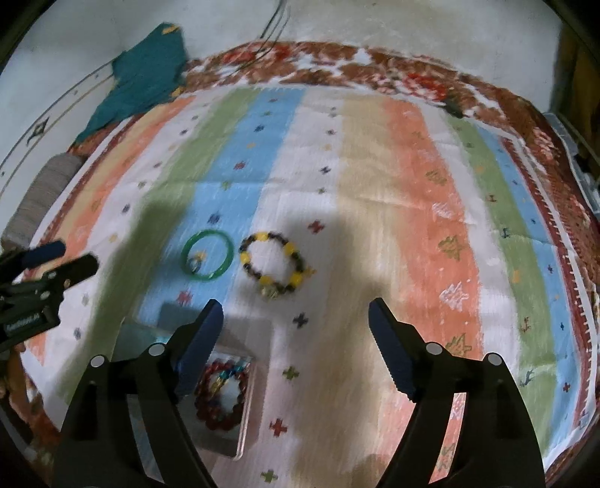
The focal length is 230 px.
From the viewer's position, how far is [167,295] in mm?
247

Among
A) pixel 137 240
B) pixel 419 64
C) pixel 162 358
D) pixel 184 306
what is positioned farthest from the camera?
pixel 419 64

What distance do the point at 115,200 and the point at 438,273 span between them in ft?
1.799

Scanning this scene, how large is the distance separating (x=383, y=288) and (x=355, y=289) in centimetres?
3.3

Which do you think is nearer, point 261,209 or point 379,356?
point 379,356

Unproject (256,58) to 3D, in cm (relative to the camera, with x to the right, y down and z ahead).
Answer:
(-15.7, -68.8, 63.6)

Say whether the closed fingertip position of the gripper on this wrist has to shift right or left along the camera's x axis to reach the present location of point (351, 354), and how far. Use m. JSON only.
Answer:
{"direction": "right", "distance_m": 0.051}

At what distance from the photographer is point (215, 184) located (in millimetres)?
337

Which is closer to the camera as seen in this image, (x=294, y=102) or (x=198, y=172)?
(x=198, y=172)

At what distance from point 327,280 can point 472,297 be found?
0.193 m

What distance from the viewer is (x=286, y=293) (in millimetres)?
245

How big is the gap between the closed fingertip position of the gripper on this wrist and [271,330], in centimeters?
11.3

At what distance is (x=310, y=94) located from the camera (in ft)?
1.614

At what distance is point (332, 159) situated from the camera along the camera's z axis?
353 millimetres

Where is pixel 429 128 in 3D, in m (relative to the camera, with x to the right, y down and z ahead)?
(0.297, -0.267, 0.418)

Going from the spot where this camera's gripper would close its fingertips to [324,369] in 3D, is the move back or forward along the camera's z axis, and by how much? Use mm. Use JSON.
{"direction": "forward", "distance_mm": 71}

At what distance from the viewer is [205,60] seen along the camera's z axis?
65.5 cm

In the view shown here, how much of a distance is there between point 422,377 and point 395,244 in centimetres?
22.5

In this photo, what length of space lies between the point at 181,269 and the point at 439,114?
676mm

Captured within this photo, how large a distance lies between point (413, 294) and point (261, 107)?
486 millimetres

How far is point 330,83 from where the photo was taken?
0.535 metres

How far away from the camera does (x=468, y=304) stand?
22.5 cm

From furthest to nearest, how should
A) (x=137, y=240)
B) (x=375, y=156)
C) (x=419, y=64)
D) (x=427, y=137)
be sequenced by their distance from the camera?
(x=419, y=64), (x=427, y=137), (x=375, y=156), (x=137, y=240)

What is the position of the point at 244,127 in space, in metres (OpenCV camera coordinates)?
(-0.112, -0.241, 0.421)

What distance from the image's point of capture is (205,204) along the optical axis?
31.7 cm

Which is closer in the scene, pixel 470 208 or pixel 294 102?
pixel 470 208

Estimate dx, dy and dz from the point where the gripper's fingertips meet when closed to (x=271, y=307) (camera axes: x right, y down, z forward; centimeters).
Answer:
(-3.0, 2.9, 10.9)
